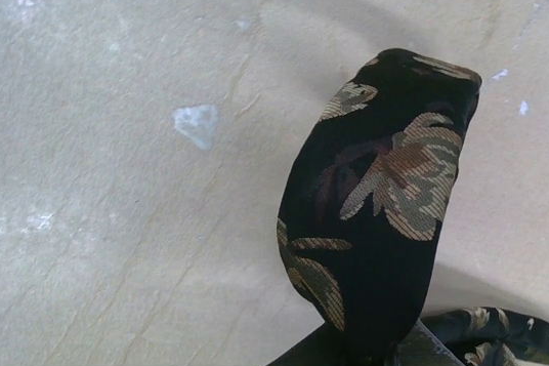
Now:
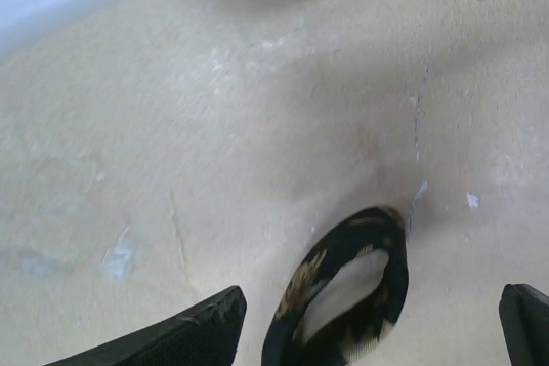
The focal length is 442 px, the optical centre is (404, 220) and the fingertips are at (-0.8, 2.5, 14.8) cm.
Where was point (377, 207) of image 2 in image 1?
[467, 63]
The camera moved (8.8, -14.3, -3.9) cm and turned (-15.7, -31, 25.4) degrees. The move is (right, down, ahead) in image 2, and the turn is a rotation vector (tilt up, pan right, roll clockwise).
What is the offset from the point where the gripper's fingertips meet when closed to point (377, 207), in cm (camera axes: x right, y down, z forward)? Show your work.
Same point in image 1: (467, 63)
Lens distortion: small
Corrected for the turn = (467, 63) rotated by (15.7, 31, -25.4) degrees = (641, -236)
Parallax in y = -236 - 207 = -443 px
Pixels from centre = -236 - 220 = -456 px
Depth = (focal length * move down - pixels from centre * move ahead) / parallax = (442 * (-14.3) - (-456) * (-3.9)) / (-443) = (-6320.6 - 1778.4) / (-443) = -8099 / (-443) = 18.3 cm
Right of the camera = (x - centre x) * depth / focal length = (377 - 404) * 18.3 / 442 = -1.1 cm
Down from the camera = (y - centre y) * depth / focal length = (207 - 220) * 18.3 / 442 = -0.5 cm
Offset = (right, down, depth) - fingertips = (-1.1, -0.5, 18.3) - (-0.8, 2.5, 14.8) = (-0.3, -3.0, 3.5) cm
Would the fingertips close on that exact spot? no
